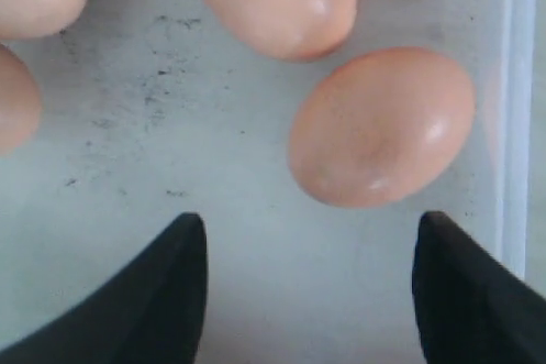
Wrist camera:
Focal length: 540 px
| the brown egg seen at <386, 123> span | 0.053 m |
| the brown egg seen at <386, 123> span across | 0.038 m |
